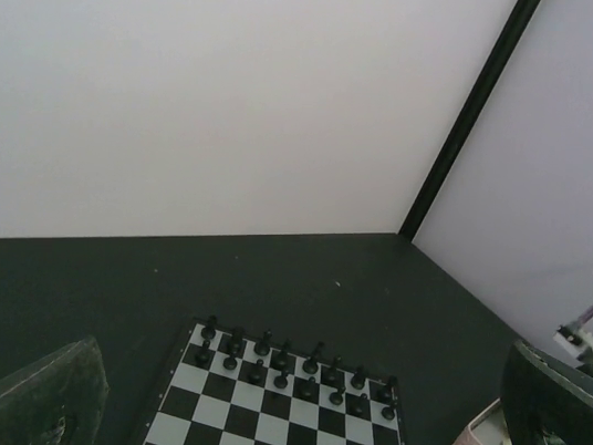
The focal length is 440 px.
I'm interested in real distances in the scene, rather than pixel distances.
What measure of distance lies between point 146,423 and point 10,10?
44.3cm

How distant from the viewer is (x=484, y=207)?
2.998 feet

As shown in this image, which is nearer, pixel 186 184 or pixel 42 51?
pixel 42 51

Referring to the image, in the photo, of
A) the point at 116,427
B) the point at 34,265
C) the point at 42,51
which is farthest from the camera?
the point at 34,265

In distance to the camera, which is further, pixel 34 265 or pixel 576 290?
pixel 576 290

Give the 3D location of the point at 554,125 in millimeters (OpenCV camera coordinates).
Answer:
(485, -182, 800)

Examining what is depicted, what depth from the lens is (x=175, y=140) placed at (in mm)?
631

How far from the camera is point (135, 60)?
544mm

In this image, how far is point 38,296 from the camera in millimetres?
500

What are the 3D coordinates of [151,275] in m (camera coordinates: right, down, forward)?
(-0.199, 0.072, 0.595)

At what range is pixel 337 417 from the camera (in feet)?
1.54

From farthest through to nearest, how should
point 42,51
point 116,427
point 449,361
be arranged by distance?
point 449,361, point 42,51, point 116,427

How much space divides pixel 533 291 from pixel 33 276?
837 mm

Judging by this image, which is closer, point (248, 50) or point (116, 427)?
point (116, 427)

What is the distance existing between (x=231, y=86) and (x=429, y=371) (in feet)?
1.64

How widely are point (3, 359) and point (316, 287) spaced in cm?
42.7

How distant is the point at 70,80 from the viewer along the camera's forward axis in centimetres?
51.9

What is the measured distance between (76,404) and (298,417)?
16.01 inches

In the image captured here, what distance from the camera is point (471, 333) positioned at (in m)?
0.74

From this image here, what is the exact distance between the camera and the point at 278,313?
2.012 feet

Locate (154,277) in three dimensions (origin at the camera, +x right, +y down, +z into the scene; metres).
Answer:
(-0.194, 0.075, 0.595)

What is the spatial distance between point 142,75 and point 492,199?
712mm

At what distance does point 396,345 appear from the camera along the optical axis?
0.64 meters
